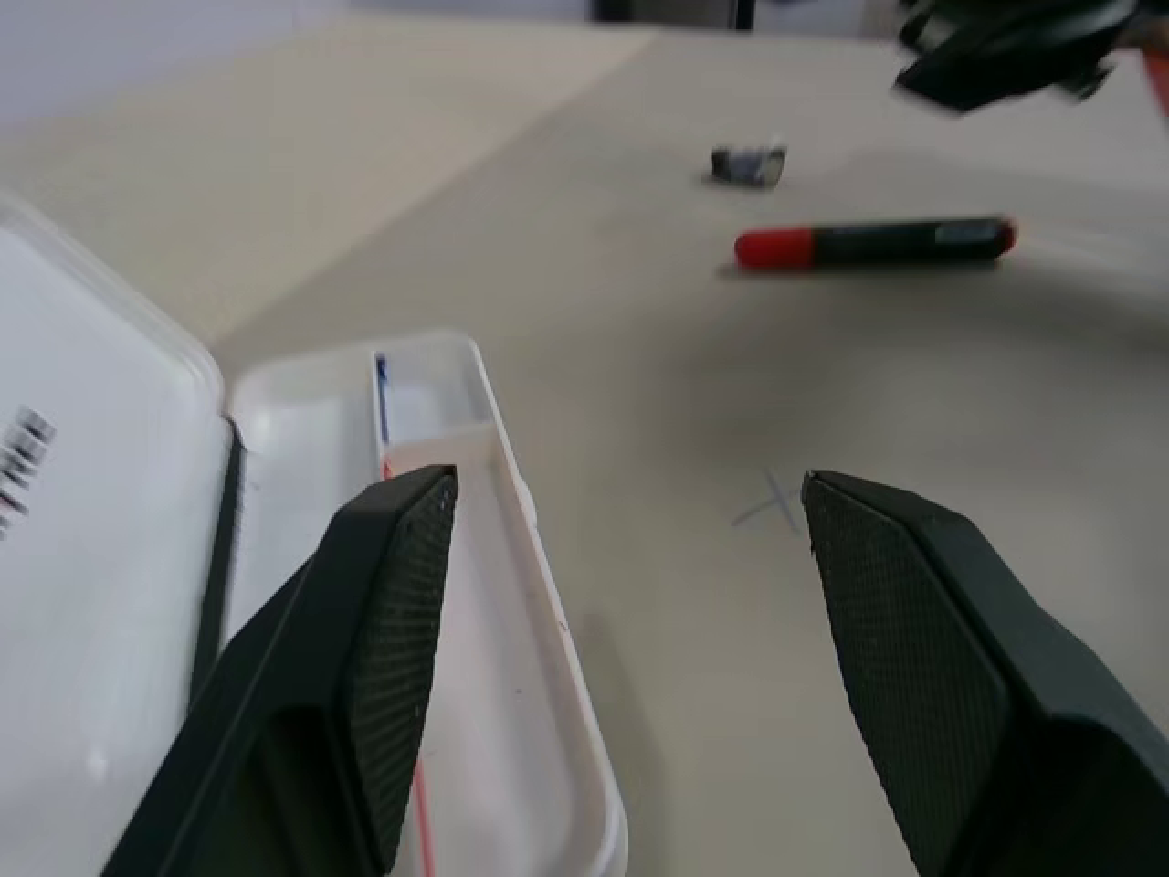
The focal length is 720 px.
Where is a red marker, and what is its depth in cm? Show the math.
Location: (936, 242)
Endpoints: (737, 252), (1014, 237)
Span in pixels = √((1014 - 737)² + (252 - 237)²) = 277 px
Actual span ≈ 13.7 cm
Depth = focal length × actual span / span in pixels = 720 × 13.7 / 277 = 35.6 cm
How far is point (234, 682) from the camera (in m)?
0.060
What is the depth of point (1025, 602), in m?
0.066
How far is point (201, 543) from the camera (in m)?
0.213
